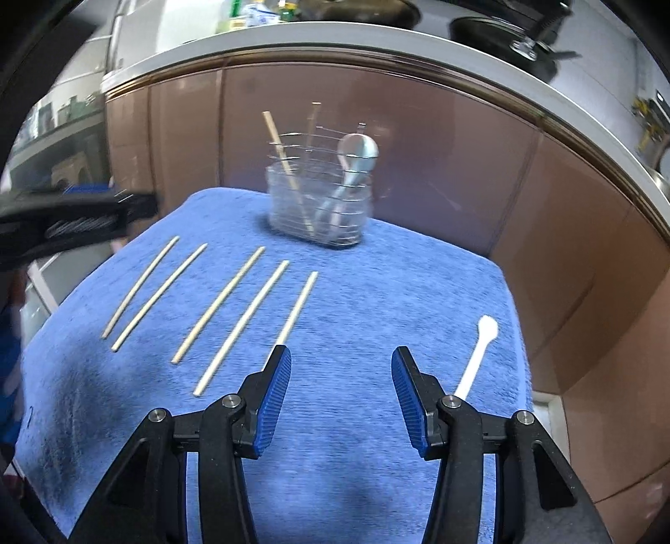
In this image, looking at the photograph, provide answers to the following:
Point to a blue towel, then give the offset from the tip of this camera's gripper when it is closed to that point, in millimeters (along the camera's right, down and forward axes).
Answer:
(377,272), offset (45, -53, 204)

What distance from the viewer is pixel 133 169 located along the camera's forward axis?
51.9 centimetres

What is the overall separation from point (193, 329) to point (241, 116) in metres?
0.403

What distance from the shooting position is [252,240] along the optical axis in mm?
350

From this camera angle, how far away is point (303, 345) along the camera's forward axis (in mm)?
235

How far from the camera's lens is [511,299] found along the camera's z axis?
1.131ft

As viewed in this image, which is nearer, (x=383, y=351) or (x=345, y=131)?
(x=383, y=351)

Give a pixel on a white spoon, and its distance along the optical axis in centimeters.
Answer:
[478,356], 24.7 centimeters

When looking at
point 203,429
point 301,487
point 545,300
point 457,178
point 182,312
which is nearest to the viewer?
point 203,429

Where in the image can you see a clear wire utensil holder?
[320,205]

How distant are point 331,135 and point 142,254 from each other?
35.3cm

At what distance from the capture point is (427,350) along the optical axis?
0.819 ft

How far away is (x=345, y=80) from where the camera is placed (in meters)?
0.313

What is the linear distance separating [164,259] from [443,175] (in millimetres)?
441

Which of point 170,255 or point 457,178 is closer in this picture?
point 170,255

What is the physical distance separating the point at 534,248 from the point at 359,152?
1.235ft

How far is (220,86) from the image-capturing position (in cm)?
34.8

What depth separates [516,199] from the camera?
0.354m

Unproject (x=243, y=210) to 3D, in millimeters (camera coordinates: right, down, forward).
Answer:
(-170, -131, 414)

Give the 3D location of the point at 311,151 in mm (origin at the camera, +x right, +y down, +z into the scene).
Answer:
(-46, -206, 357)
